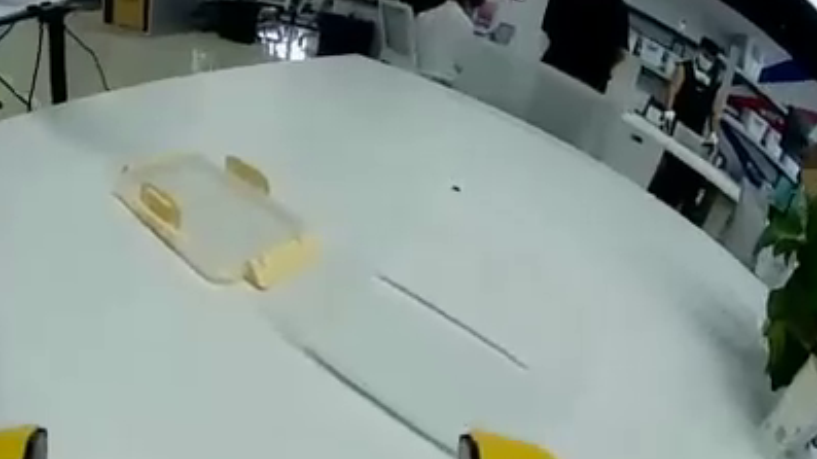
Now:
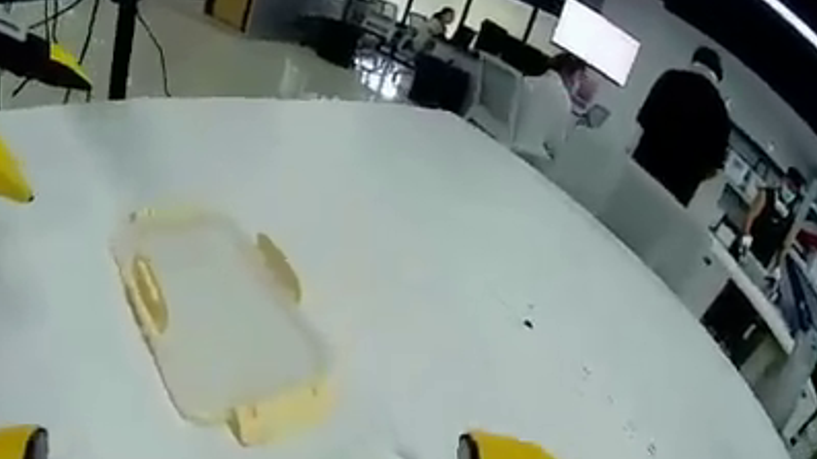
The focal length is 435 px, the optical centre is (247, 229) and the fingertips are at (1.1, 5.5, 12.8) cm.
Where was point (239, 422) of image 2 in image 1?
[255, 272]
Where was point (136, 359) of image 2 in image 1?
[162, 255]
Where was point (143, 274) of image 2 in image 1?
[152, 195]
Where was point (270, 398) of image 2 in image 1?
[270, 251]
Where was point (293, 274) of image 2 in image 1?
[261, 176]
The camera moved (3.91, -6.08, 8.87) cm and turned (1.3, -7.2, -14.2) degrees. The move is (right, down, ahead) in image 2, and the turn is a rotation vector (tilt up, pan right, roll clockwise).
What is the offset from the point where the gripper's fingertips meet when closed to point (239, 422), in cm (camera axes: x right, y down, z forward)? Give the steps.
In image 1: (255, 272)
Lens distortion: too large to triangulate
Estimated depth: about 21.8 cm
Right of the camera: about -0.4 cm
Down from the camera: about 10.4 cm
Offset = (right, down, depth) - fingertips = (-0.4, 10.4, 21.8) - (1.1, 5.5, 12.8) = (-1.5, 4.9, 9.0) cm
Would the fingertips close on that exact spot? no
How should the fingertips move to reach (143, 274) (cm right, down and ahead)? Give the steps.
In image 1: (152, 195)
Lens distortion: small
Without the rotation = (152, 195) rotated by (-1.3, 7.2, 14.2) degrees = (217, 190)
Disparity in y = 190 - 274 = -84 px
Pixels from centre = 190 - 229 = -39 px
Depth = (focal length * move down - pixels from centre * move ahead) / disparity = (435 * (-6.08) - (-39) * 8.87) / (-84) = (-2644.8 - (-345.93)) / (-84) = -2298.87 / (-84) = 27.4 cm
Right of the camera: about -6.7 cm
Down from the camera: about 2.9 cm
Offset = (right, down, depth) - fingertips = (-6.7, 2.9, 27.4) - (1.1, 5.5, 12.8) = (-7.8, -2.6, 14.6) cm
Would the fingertips close on that exact spot? no
